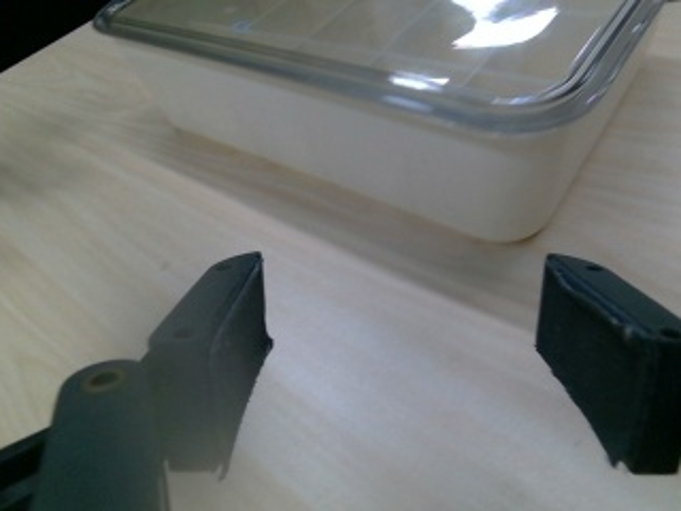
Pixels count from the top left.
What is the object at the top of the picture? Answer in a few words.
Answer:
A white box with a clear lid
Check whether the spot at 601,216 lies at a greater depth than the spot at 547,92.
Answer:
yes
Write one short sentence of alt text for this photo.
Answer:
Two dark gripper fingers reach over a pale wood-grain surface toward a white container with a clear lid.
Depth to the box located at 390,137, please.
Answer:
approx. 193 mm
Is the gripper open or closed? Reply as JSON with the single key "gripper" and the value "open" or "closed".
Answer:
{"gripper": "open"}
